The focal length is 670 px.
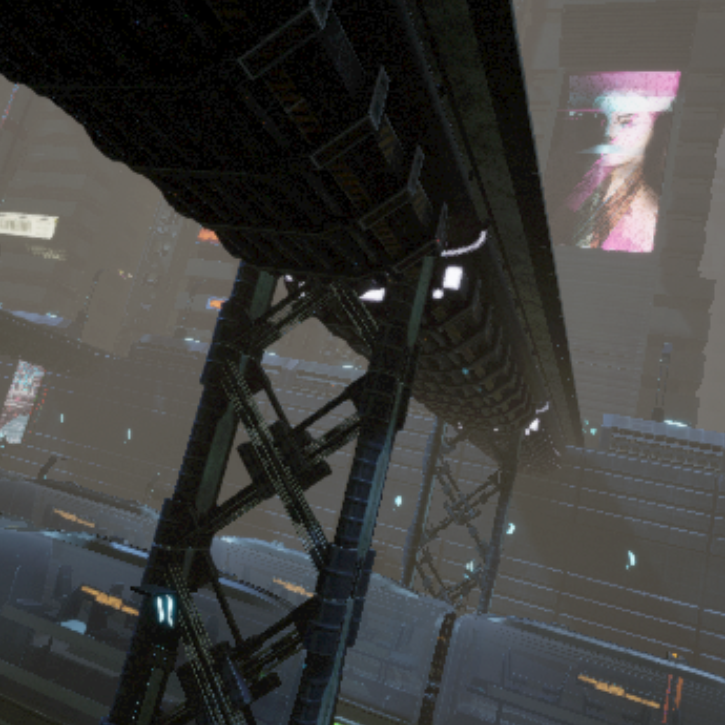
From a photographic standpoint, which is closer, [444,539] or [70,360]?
[444,539]

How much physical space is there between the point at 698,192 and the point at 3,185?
57.5 meters

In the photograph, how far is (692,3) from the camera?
46.3 metres

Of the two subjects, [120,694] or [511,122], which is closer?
[511,122]

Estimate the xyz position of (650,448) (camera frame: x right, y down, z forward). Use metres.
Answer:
(14.13, 4.18, 33.19)

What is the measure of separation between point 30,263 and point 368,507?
218 ft

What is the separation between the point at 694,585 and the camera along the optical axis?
31.0m

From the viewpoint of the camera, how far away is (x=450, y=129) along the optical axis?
784 centimetres

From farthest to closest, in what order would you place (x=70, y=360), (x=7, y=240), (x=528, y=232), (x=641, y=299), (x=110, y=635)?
(x=7, y=240) > (x=641, y=299) > (x=70, y=360) > (x=110, y=635) > (x=528, y=232)

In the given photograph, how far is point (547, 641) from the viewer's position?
32.2 m

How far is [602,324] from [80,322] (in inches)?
1481

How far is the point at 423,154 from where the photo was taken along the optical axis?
7.45 metres

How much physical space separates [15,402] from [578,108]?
191 feet

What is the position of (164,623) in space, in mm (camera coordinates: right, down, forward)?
(-2625, 3451, 9025)

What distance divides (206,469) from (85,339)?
65436 mm

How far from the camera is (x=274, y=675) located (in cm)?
952

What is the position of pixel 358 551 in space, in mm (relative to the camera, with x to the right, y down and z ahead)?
(-55, 2493, 8979)

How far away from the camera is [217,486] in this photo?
10.4 metres

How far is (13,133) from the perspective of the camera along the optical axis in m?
59.0

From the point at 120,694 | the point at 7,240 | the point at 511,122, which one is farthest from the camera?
the point at 7,240

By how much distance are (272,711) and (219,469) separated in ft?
18.5

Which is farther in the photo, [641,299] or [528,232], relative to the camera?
[641,299]

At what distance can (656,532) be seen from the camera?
31.8m
